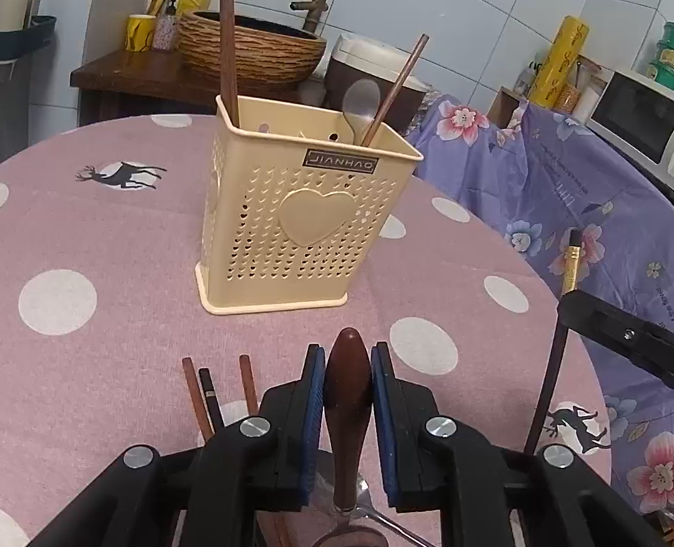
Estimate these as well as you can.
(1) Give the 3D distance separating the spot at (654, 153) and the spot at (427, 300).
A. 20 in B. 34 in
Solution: B
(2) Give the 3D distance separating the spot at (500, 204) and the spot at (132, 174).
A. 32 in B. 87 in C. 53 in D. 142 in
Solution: A
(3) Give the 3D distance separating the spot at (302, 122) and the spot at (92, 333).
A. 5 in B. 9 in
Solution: B
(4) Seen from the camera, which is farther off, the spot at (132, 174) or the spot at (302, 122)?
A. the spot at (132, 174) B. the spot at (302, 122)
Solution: A
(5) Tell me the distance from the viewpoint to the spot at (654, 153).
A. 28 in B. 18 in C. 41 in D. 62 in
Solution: A
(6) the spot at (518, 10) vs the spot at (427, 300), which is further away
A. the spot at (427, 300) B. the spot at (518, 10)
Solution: B
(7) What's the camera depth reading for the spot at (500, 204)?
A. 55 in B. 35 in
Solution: B
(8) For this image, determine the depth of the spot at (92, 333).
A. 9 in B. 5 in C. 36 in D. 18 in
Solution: A
